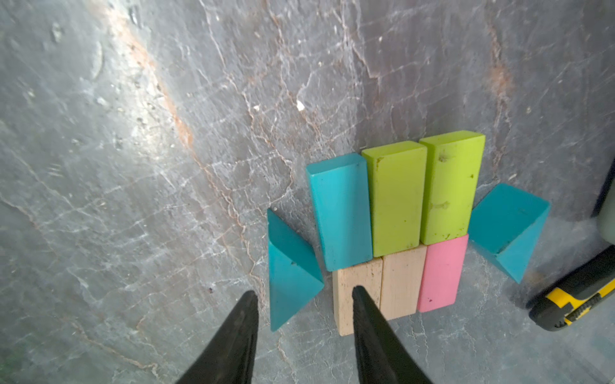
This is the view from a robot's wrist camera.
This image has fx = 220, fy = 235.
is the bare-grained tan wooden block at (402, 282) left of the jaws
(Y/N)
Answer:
N
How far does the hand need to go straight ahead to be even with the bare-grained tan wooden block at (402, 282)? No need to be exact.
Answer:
4 centimeters
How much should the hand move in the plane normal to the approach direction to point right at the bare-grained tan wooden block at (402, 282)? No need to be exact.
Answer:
7 centimeters right and 3 centimeters down
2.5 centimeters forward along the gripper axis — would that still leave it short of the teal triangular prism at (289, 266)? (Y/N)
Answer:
N
